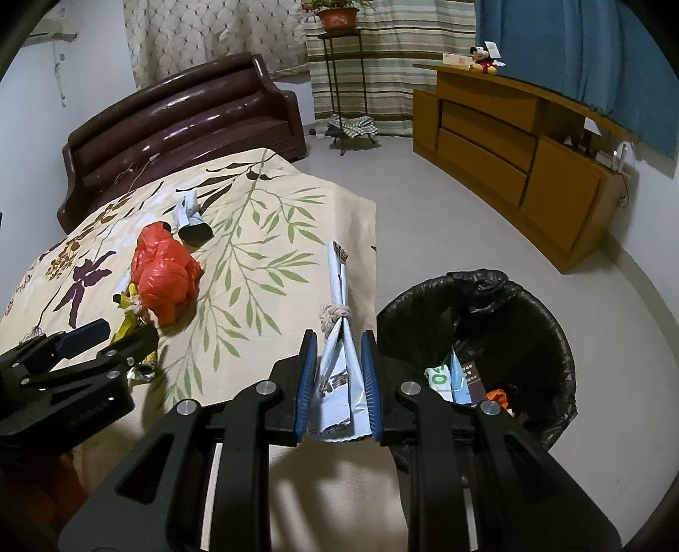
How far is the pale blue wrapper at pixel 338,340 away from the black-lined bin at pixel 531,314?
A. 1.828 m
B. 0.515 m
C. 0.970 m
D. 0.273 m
D.

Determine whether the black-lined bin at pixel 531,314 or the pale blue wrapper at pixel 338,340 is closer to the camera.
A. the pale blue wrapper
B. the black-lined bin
A.

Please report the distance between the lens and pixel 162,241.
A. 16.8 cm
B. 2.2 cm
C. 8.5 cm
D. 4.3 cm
A.

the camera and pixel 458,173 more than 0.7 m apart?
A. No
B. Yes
B.

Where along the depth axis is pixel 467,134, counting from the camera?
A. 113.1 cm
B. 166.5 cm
A.

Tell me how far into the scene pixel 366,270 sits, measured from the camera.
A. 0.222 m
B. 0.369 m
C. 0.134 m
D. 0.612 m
A.

